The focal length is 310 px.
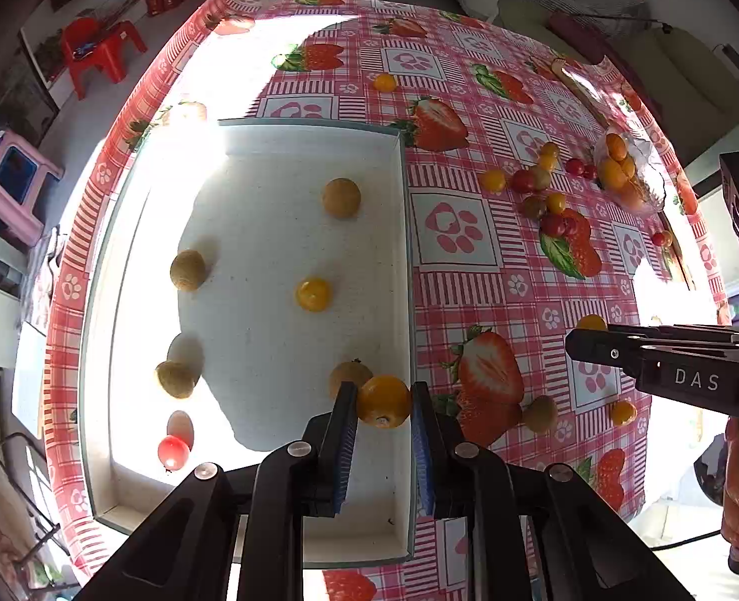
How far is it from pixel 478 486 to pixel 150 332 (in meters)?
0.21

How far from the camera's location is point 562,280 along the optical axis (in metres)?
0.23

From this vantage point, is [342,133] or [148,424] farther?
[342,133]

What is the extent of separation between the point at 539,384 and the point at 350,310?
0.15 meters

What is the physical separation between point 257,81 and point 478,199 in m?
0.26

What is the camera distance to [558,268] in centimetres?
23.5

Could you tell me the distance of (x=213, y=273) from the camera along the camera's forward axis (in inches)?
7.35

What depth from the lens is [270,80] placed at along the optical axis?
0.25m

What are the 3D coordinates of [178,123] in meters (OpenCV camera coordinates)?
(-0.187, -0.172, 0.221)

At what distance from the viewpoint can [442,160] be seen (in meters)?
0.24

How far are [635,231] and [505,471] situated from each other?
0.40 metres

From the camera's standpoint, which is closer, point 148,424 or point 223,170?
point 148,424

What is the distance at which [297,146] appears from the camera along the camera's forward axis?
21.8 cm

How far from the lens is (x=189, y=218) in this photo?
195mm

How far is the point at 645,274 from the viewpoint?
26.1 centimetres

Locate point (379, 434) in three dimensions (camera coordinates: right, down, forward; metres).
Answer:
(0.006, 0.082, 0.177)

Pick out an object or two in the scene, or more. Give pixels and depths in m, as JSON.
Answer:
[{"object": "brown fruit", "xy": [539, 414], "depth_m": 0.180}, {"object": "white tray", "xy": [406, 269], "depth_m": 0.178}, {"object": "yellow cherry tomato", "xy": [384, 401], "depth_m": 0.112}]

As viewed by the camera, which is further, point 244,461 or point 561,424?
point 561,424
